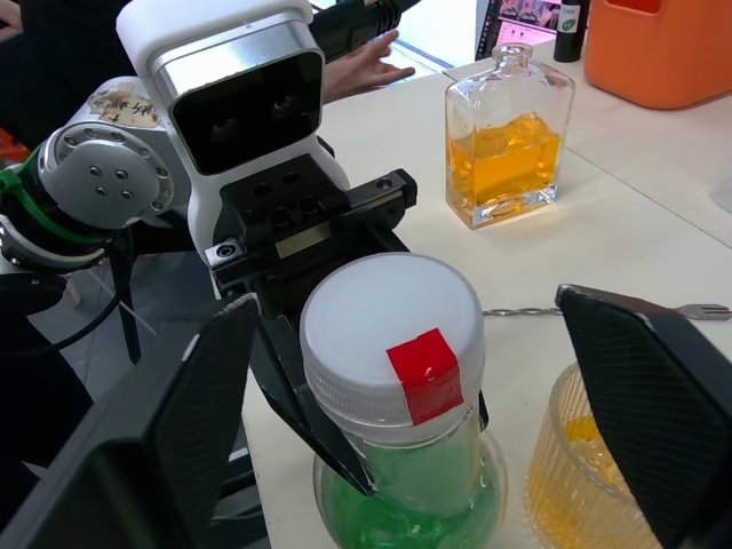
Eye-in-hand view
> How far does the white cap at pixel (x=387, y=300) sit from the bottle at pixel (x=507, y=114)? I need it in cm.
It's about 31.0 cm.
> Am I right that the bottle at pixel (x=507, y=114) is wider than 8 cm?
Yes.
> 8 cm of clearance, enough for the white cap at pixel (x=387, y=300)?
Yes.
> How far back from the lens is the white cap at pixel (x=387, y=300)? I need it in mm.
Looks like 90 mm.
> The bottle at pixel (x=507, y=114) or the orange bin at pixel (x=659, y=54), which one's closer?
It's the bottle.
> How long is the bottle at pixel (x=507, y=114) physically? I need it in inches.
5.6 in or so.
